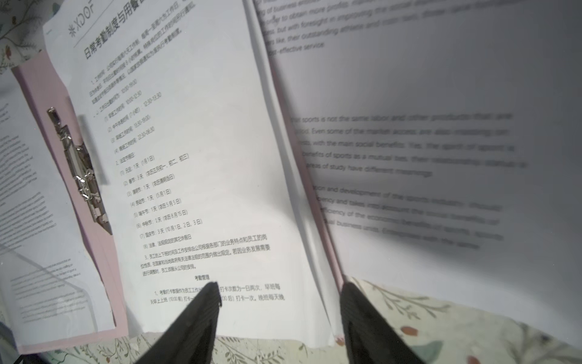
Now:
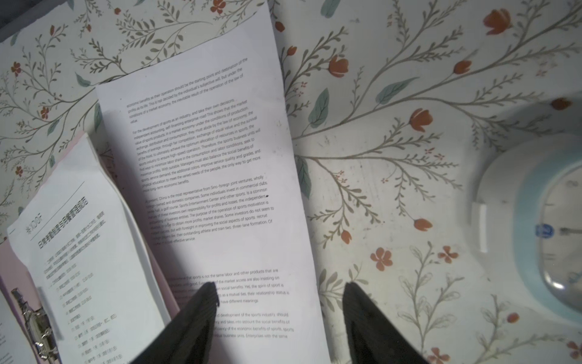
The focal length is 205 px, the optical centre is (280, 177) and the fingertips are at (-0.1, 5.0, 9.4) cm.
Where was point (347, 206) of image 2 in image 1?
out of view
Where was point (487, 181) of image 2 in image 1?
out of view
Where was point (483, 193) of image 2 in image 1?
out of view
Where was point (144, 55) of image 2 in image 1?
out of view
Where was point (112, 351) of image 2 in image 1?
[174, 204]
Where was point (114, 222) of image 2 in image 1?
[213, 6]
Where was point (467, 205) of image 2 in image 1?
out of view
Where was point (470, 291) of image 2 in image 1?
out of view
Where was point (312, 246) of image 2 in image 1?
out of view
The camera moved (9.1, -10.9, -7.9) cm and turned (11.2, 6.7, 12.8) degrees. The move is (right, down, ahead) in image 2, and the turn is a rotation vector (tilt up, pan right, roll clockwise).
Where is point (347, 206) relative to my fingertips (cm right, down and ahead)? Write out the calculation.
Same point in image 1: out of view, so can't triangulate
Estimated depth: about 17.0 cm
Right of the camera: about 5.6 cm
Down from the camera: about 2.2 cm
Offset = (right, down, depth) - fingertips = (5.6, 2.2, 17.0) - (-0.1, 5.0, 9.4) = (5.7, -2.8, 7.6) cm
If I closed now, would that point be between the fingertips? no
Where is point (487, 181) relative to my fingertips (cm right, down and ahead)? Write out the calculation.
Same point in image 1: out of view, so can't triangulate
Estimated depth: about 13.3 cm
Right of the camera = (x - centre x) * depth / focal length = (487 - 280) * 13.3 / 205 = 13.4 cm
Down from the camera = (y - centre y) * depth / focal length = (181 - 177) * 13.3 / 205 = 0.3 cm
Offset = (right, down, depth) - fingertips = (13.4, 0.3, 13.3) - (-0.1, 5.0, 9.4) = (13.5, -4.7, 3.9) cm
If I closed now, would that point be between the fingertips? no
